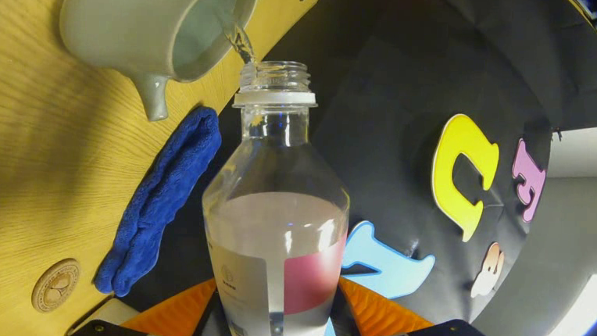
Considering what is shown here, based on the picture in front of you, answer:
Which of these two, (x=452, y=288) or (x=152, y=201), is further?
(x=452, y=288)

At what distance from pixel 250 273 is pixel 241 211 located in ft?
0.08

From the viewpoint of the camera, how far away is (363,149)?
50.5 centimetres

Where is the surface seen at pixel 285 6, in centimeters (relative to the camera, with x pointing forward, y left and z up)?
(35.3, 1.5, 32.5)

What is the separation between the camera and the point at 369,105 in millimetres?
522

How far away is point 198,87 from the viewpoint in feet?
0.97

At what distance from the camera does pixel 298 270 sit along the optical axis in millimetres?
78

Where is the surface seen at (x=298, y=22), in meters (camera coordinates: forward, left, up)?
(0.477, -0.007, 0.378)

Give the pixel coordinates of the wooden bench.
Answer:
(8,149)

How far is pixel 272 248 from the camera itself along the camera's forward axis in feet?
0.24

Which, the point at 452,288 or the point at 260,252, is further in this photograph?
the point at 452,288

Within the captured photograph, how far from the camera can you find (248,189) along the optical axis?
0.08 metres

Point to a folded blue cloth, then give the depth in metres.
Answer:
[160, 199], 0.305 metres

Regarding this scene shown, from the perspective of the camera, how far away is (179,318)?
0.257 ft

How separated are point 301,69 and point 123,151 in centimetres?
22.7

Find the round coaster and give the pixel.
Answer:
(56, 285)

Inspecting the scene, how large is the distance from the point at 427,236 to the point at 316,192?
587 millimetres

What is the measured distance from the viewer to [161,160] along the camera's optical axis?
0.29 m

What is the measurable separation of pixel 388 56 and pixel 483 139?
384 millimetres

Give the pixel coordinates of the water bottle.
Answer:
(276, 235)

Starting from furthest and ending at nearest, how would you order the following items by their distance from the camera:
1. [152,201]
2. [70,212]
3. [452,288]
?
[452,288]
[152,201]
[70,212]
